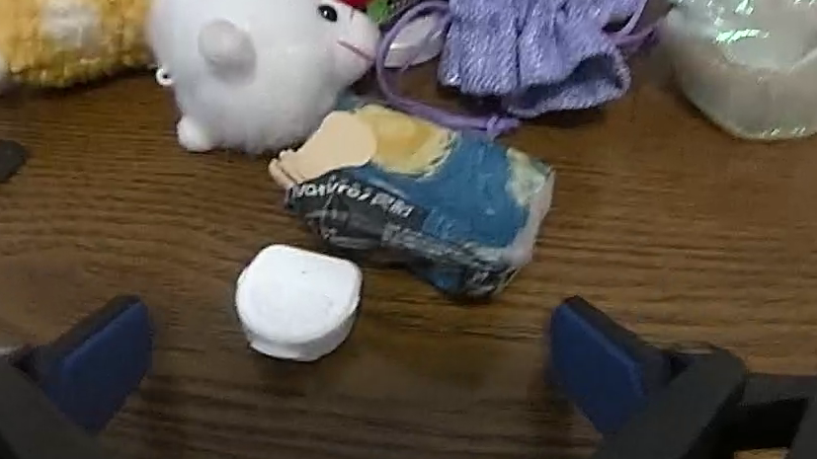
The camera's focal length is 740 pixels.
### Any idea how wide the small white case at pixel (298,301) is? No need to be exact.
3 centimeters

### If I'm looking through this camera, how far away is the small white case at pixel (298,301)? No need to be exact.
16 centimeters

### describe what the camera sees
A gripper with two blue-padded fingers is over a dark wood table with a small white case, a crumpled blue packet, a white plush animal, a purple drawstring pouch and a few other items.

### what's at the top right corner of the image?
a shiny, iridescent whitish object

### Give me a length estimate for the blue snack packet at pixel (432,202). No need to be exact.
7 centimeters

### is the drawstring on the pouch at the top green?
No, the drawstring is purple.

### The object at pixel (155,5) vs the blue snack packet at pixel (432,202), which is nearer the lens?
the blue snack packet

